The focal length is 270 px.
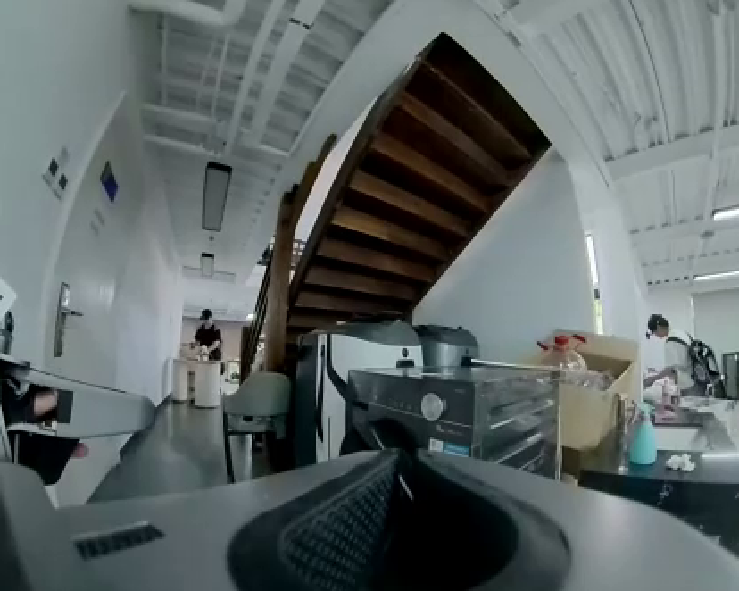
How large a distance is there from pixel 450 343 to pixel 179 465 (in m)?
2.273

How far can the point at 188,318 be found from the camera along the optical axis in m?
4.961

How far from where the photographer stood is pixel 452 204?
2.030m

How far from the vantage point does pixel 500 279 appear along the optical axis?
1.997m

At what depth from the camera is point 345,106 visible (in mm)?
1496

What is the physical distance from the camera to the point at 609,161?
1777 mm

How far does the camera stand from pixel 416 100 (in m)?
1.409

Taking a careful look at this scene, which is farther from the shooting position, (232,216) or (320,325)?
(232,216)

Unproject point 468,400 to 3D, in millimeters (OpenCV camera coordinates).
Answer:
(208, 223, 517)

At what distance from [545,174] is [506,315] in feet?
3.920

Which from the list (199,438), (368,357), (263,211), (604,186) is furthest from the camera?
(263,211)

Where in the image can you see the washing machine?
[448,395]

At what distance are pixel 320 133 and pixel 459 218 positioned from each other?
1.281 meters

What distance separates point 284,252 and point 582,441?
238.5 cm

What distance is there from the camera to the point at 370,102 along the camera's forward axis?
1.461 metres

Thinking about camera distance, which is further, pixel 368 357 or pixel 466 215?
pixel 466 215

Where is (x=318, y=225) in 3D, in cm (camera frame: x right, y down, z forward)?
(-35.5, -48.2, 185.7)

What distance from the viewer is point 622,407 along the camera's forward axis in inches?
30.43
